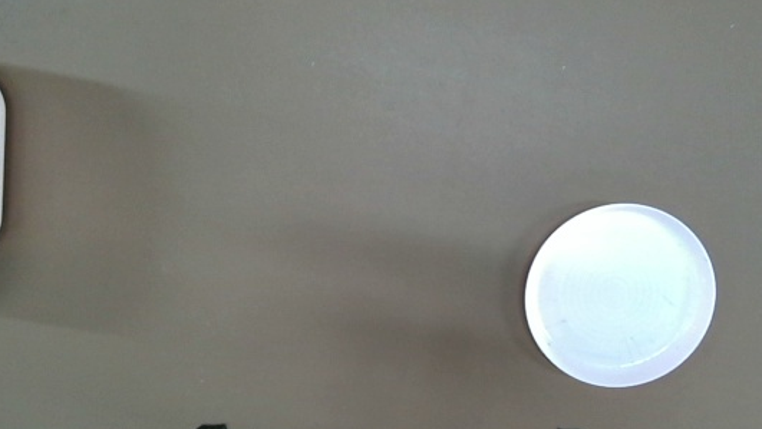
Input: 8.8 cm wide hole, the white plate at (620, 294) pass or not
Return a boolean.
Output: false
